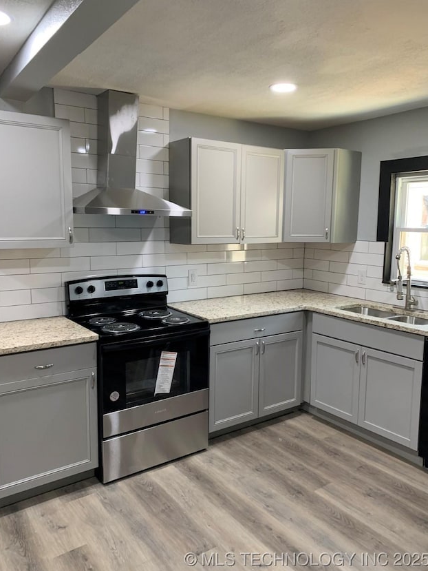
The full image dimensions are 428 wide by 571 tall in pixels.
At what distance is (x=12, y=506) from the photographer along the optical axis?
241 centimetres

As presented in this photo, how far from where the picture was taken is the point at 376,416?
3044mm

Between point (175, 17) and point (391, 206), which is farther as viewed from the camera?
point (391, 206)

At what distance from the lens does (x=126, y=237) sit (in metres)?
3.19

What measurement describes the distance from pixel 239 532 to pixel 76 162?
7.78ft

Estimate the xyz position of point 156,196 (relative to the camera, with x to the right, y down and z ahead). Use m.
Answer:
(-0.41, -0.63, 3.16)

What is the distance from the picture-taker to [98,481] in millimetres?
2659

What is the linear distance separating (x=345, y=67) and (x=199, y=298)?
1.95 metres

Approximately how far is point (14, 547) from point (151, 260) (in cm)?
193

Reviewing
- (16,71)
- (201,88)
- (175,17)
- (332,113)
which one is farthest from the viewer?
(332,113)

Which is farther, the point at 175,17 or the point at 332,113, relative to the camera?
the point at 332,113

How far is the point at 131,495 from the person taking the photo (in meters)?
2.53

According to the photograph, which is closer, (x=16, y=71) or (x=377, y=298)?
(x=16, y=71)

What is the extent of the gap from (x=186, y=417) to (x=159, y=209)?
53.1 inches

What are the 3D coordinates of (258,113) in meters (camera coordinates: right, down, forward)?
(0.34, -1.31, 3.41)

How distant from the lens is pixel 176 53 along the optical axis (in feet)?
7.11

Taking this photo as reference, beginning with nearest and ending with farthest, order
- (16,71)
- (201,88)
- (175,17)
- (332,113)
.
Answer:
(175,17) < (16,71) < (201,88) < (332,113)

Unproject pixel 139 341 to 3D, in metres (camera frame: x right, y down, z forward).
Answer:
(-0.44, 0.33, 2.63)

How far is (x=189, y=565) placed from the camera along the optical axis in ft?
6.63

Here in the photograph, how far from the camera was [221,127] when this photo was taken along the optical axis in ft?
11.7

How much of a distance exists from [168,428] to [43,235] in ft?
4.62

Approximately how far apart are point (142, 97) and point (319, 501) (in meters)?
2.73

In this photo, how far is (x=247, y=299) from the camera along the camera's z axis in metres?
3.68
